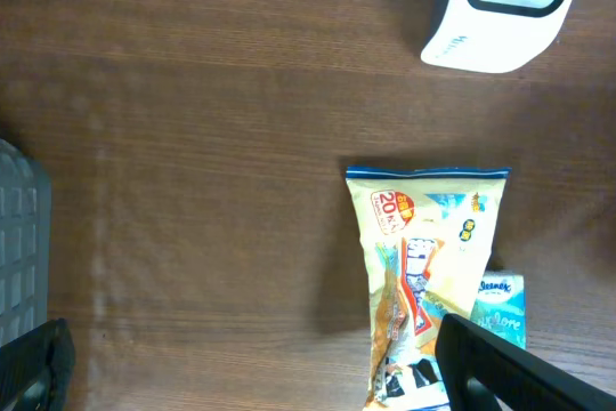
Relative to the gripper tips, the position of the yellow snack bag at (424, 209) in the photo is higher.
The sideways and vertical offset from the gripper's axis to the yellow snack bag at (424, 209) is 14.4 cm right and 7.2 cm down.
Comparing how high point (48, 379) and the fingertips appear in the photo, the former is lower.
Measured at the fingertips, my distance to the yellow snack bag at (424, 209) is 27.0 cm.
